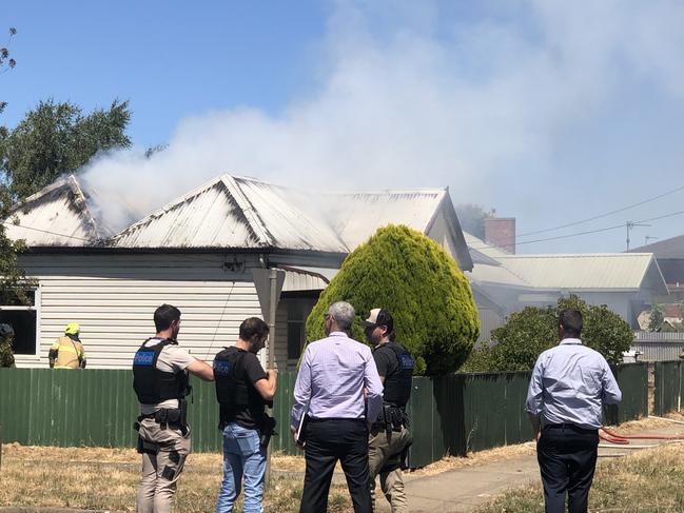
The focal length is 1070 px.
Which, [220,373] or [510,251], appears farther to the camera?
[510,251]

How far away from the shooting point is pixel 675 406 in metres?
22.3

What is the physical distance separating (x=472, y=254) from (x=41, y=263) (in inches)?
864

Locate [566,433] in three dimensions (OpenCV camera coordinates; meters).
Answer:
(1.52, 1.20, 7.25)

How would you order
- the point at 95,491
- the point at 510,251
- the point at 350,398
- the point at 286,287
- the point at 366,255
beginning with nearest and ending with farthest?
1. the point at 350,398
2. the point at 95,491
3. the point at 366,255
4. the point at 286,287
5. the point at 510,251

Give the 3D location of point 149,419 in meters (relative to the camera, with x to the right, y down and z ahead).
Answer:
(-1.42, 1.21, 7.92)

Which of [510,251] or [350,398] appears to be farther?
[510,251]

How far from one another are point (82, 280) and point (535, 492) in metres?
10.9

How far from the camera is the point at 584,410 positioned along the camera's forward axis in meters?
7.24

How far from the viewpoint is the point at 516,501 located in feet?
32.0

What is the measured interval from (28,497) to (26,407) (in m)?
4.68

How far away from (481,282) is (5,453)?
2546 centimetres

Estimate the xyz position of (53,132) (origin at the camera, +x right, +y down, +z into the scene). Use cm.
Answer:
(-992, -427, 3684)

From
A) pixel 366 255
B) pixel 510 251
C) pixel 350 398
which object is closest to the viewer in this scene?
pixel 350 398

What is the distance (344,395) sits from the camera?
7.26 metres

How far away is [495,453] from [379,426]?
634 cm

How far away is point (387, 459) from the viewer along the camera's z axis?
8.41m

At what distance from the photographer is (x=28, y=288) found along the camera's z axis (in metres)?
19.0

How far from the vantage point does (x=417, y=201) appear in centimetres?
2212

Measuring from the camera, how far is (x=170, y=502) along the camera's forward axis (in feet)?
25.8

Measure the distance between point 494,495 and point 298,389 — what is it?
4.03 meters

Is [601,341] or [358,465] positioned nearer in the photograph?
[358,465]

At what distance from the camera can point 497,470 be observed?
1267 cm
